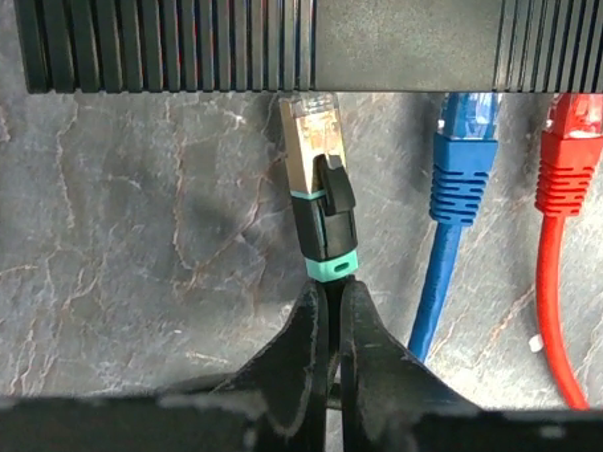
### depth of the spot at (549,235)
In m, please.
That's 0.154 meters.

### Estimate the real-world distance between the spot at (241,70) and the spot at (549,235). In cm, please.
Somewhere around 9.7 centimeters.

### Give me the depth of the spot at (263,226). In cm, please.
Its depth is about 14.7 centimeters.

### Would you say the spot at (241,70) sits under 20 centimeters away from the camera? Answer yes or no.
Yes

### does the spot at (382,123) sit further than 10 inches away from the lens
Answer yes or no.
No

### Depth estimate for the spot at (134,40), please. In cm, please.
Around 10.5 centimeters.

